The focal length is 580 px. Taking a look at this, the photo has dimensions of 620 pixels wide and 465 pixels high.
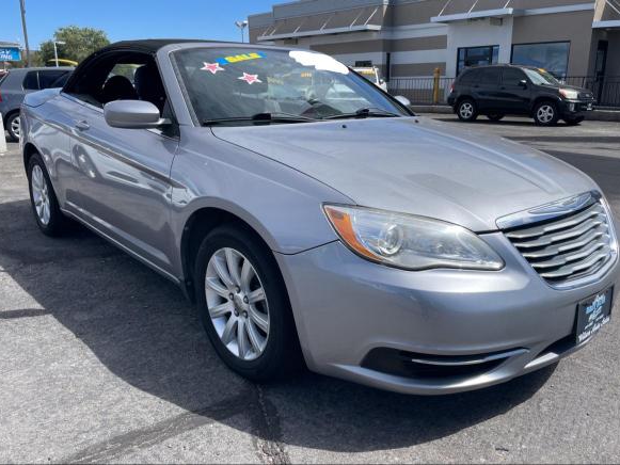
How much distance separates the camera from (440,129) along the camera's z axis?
340 centimetres

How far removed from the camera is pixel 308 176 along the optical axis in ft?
7.88

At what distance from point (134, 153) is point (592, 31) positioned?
21685mm

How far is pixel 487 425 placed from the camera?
243 centimetres

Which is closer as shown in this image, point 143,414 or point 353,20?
point 143,414

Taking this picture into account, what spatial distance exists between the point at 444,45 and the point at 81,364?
26.5 meters

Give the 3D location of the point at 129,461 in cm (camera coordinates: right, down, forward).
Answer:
(-69, 88, 223)

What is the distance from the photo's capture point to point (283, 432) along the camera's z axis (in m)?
2.41

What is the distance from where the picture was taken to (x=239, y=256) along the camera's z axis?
265 cm

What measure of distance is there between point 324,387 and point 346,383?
0.11 meters

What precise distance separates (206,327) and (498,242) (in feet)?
5.04

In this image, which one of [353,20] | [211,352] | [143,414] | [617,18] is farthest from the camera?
[353,20]

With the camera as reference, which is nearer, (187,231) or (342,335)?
(342,335)

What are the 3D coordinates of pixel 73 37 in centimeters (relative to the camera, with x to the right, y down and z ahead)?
(-3014, -2478, 7393)

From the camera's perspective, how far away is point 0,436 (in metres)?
2.39

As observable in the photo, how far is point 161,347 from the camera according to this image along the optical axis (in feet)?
10.3

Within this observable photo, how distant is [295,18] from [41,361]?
33.0 meters

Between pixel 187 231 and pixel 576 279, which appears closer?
pixel 576 279

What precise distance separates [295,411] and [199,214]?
3.43ft

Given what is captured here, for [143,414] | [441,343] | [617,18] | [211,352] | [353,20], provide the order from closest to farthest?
[441,343], [143,414], [211,352], [617,18], [353,20]

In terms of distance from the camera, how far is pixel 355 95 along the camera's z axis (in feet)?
12.8

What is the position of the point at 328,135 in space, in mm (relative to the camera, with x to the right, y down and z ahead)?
(94, -497, 2970)

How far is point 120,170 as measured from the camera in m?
3.49
